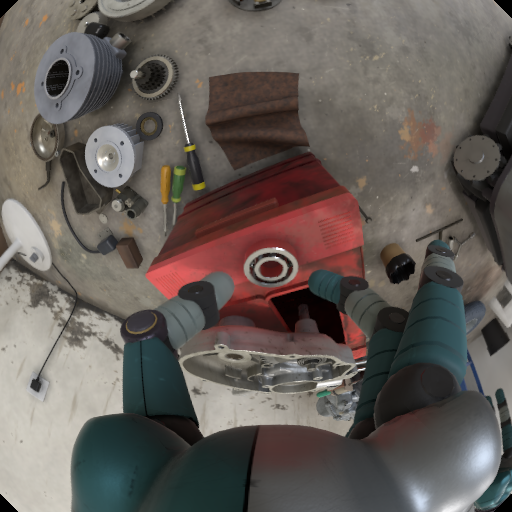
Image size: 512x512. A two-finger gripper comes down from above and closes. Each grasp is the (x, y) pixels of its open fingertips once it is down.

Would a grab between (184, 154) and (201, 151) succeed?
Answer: Yes

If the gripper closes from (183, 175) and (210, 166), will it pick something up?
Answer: No

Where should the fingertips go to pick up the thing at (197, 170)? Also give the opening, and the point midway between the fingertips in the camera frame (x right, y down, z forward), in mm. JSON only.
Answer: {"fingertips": [[177, 153], [206, 148]], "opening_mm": 56, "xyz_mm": [-113, -185, 326]}

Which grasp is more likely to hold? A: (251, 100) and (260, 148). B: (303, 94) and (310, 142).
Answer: A

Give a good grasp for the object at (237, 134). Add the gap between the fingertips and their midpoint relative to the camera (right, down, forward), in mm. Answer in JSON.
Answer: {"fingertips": [[250, 99], [262, 149]], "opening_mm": 90, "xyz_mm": [0, -214, 297]}

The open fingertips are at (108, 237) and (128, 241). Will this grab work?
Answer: No

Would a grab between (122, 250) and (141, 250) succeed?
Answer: Yes

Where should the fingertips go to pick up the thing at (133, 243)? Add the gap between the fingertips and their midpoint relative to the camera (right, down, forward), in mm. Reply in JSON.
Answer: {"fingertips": [[118, 240], [139, 244]], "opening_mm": 64, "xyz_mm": [-314, -34, 453]}

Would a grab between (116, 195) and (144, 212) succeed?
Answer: Yes

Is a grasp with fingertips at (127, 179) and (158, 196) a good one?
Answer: No

